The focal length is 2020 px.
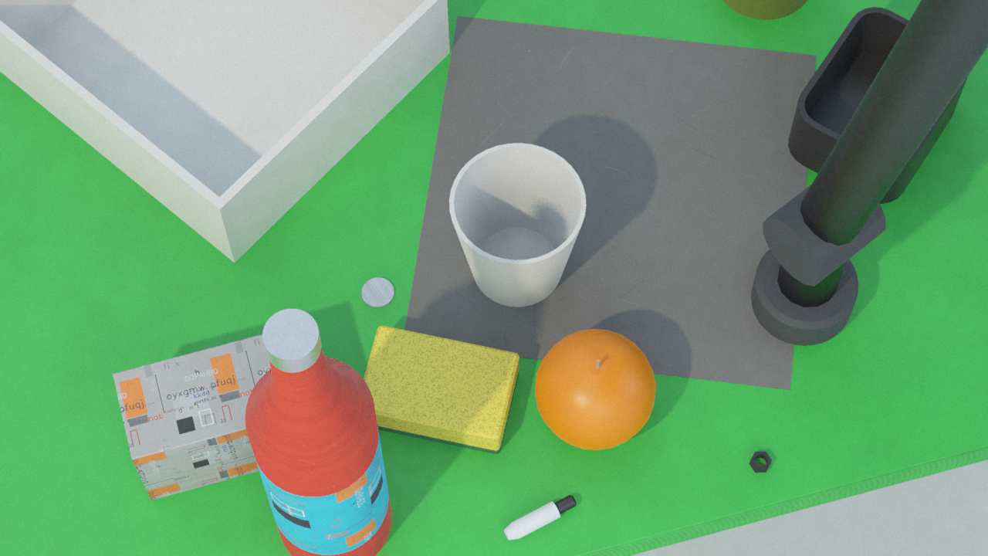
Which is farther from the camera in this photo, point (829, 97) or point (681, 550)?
point (681, 550)

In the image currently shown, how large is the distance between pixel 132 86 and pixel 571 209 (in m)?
0.354

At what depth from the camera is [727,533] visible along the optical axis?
89.71 inches

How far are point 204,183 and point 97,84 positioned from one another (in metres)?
0.119

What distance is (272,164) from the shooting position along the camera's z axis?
1380 millimetres

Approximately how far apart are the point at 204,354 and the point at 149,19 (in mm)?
324

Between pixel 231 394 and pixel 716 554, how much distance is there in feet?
3.543

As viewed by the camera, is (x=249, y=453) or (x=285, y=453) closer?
(x=285, y=453)

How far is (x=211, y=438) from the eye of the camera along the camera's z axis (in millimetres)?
1290

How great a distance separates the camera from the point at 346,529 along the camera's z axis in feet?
4.126

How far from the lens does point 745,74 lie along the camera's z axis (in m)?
1.494

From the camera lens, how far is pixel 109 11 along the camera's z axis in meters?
1.520

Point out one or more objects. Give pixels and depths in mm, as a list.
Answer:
- bottle [317,445]: 1148 mm
- plug [539,517]: 1334 mm

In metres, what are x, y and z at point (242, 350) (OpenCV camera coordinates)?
(-0.164, 0.048, 1.315)

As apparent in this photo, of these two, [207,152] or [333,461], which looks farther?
[207,152]

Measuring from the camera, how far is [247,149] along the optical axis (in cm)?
146.7

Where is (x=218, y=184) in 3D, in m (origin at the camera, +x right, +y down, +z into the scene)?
(-0.198, -0.067, 1.454)

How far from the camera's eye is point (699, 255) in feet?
4.690
